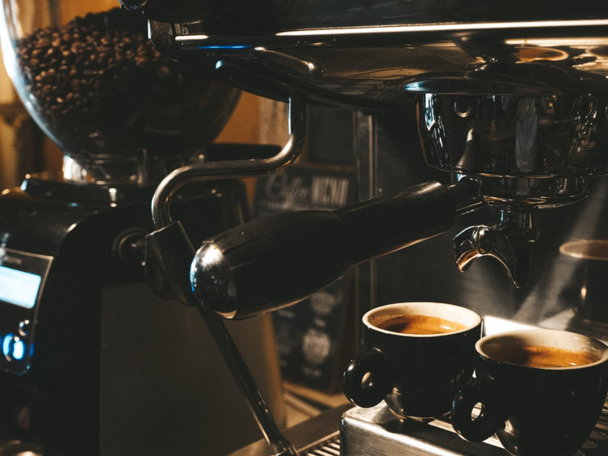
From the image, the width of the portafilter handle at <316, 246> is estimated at 0.03 m.
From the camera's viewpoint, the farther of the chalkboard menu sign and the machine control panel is the chalkboard menu sign.
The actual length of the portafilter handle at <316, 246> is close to 0.14 m.
